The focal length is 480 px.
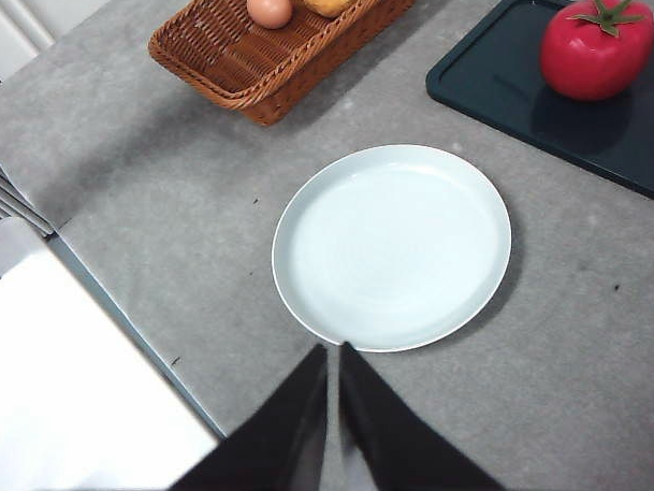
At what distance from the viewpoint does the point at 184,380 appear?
381 mm

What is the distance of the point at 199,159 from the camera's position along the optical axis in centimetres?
50.6

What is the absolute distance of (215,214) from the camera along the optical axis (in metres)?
0.461

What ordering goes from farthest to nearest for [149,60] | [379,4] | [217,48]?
1. [149,60]
2. [217,48]
3. [379,4]

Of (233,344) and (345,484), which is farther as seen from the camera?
(233,344)

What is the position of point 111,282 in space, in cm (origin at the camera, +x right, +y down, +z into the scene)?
(-20.0, 3.4, 45.3)

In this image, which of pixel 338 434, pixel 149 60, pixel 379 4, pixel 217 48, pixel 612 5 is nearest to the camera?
pixel 338 434

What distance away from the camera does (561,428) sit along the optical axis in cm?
29.6

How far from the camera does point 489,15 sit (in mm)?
483

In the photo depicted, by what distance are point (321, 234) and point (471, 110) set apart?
174 mm

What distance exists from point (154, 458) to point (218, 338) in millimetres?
95

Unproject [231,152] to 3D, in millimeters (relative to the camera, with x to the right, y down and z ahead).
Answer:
(-98, -96, 498)

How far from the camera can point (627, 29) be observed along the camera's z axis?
1.147 feet

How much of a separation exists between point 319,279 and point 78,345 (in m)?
0.221

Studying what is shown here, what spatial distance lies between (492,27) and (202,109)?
1.040 feet

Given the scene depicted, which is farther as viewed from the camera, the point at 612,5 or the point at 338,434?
the point at 612,5

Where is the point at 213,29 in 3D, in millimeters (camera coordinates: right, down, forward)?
(-131, -250, 562)

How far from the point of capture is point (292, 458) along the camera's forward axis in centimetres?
7.4

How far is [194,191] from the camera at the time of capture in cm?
48.3

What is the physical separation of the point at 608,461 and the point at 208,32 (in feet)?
1.815

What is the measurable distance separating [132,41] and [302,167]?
371mm

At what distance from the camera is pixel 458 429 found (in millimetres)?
311

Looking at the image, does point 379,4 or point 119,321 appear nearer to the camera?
point 119,321
